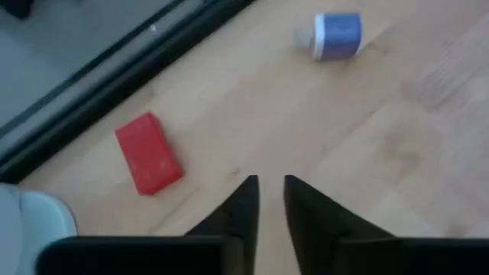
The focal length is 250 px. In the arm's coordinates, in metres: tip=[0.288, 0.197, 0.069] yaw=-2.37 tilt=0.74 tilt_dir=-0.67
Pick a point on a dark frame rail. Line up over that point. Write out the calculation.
Dark frame rail: at (115, 76)
Going straight down, the gripper lands at: (273, 205)
Gap right in the image ≈ -0.136 m
Gap up in the image ≈ 0.113 m
Image right, in the arm's axes = (cos(yaw), sin(yaw)) = (cos(-2.37), sin(-2.37)) = (-0.717, -0.697)
Image up, in the arm's axes = (-sin(yaw), cos(yaw)) = (0.697, -0.717)
Move = gap right × image right + gap up × image up = -0.136 × (-0.717, -0.697) + 0.113 × (0.697, -0.717) = (0.176, 0.014) m
Goal = tip + move = (0.288, 0.197) + (0.176, 0.014) = (0.464, 0.211) m
Length of the move = √(0.176² + 0.014²) = 0.177 m
Lined up already (within 0.02 m)? 0.177 ≥ 0.02, so no
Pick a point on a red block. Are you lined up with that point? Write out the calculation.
Red block: at (149, 162)
Going straight down, the gripper lands at: (273, 205)
Gap right in the image ≈ -0.093 m
Gap up in the image ≈ 0.032 m
Image right, in the arm's axes = (cos(yaw), sin(yaw)) = (cos(-2.37), sin(-2.37)) = (-0.717, -0.697)
Image up, in the arm's axes = (-sin(yaw), cos(yaw)) = (0.697, -0.717)
Move = gap right × image right + gap up × image up = -0.093 × (-0.717, -0.697) + 0.032 × (0.697, -0.717) = (0.089, 0.042) m
Goal = tip + move = (0.288, 0.197) + (0.089, 0.042) = (0.377, 0.239) m
Length of the move = √(0.089² + 0.042²) = 0.098 m
Lined up (within 0.02 m)? 0.098 ≥ 0.02, so no
